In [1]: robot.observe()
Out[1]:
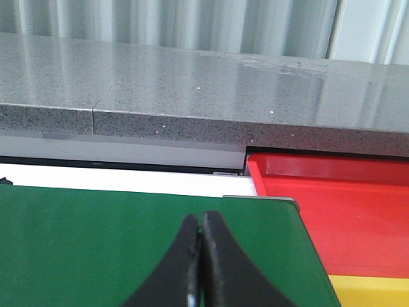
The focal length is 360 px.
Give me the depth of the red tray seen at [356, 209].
0.503 metres
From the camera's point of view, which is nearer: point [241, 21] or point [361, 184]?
point [361, 184]
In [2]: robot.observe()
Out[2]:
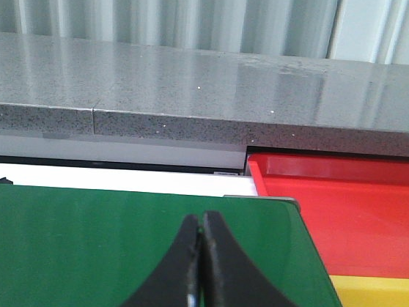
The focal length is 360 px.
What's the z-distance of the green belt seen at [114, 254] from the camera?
0.280 metres
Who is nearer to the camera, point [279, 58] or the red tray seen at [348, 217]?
the red tray seen at [348, 217]
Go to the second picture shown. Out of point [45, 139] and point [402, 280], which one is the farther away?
point [45, 139]
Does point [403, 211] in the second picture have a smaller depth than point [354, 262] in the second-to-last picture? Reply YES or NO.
NO
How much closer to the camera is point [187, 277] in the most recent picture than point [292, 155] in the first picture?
0.468 metres
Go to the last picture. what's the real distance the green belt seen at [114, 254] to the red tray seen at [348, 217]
0.330 metres
